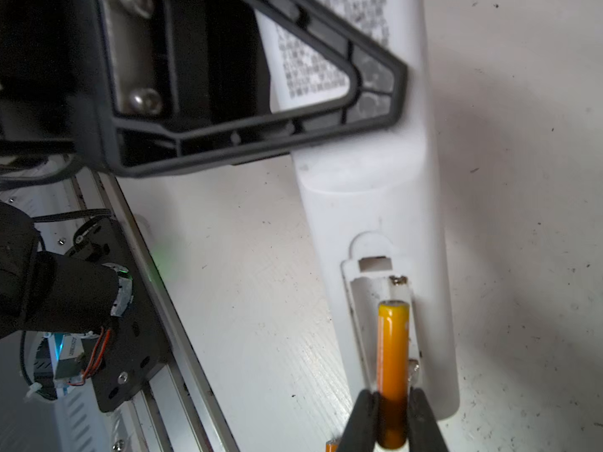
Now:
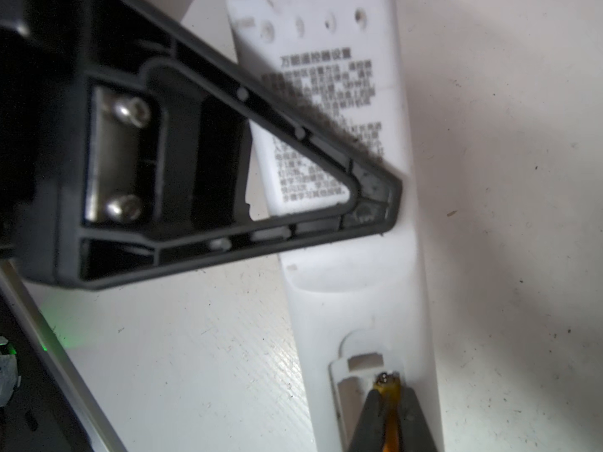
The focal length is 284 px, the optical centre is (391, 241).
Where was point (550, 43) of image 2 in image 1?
[564, 33]
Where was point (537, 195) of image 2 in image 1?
[553, 151]
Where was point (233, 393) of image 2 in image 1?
[283, 316]
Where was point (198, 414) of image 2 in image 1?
[255, 333]
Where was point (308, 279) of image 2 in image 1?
moved
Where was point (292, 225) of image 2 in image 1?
moved
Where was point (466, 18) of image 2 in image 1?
[489, 23]
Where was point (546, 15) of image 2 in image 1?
[560, 12]
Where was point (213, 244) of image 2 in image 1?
moved
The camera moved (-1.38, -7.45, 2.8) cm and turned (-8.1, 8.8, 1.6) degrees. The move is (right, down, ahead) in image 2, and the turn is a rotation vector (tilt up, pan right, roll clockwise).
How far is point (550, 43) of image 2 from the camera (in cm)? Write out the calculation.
In image 1: (564, 33)
Lens distortion: small, but non-square pixels can throw off triangulation
Depth by eye: about 23.7 cm
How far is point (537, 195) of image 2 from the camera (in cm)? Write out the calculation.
In image 1: (553, 151)
Lens distortion: small, but non-square pixels can throw off triangulation
Depth by eye: about 21.4 cm
